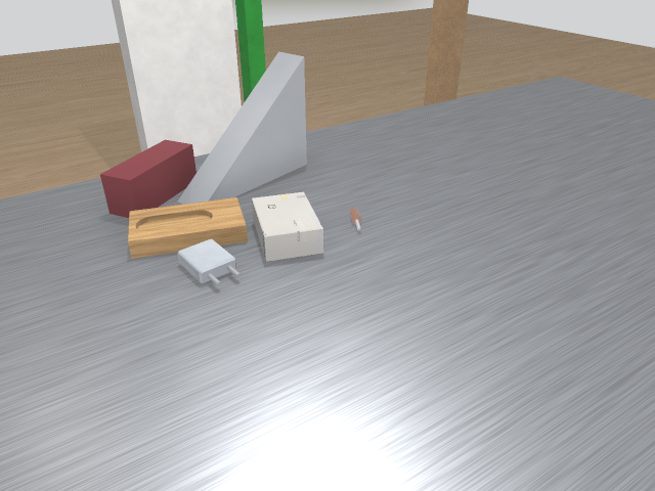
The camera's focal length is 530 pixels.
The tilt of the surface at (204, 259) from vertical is 90°.
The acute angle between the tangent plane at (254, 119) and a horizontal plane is 38°.
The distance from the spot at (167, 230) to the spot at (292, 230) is 11.8 centimeters.
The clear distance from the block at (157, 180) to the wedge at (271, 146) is 1.1 centimeters.
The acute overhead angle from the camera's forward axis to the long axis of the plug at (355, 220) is 5°.
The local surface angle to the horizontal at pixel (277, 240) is 89°.
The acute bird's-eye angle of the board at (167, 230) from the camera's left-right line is 16°.
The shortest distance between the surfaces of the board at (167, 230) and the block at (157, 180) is 1.3 centimeters.
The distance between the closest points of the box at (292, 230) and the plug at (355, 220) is 4.1 centimeters.
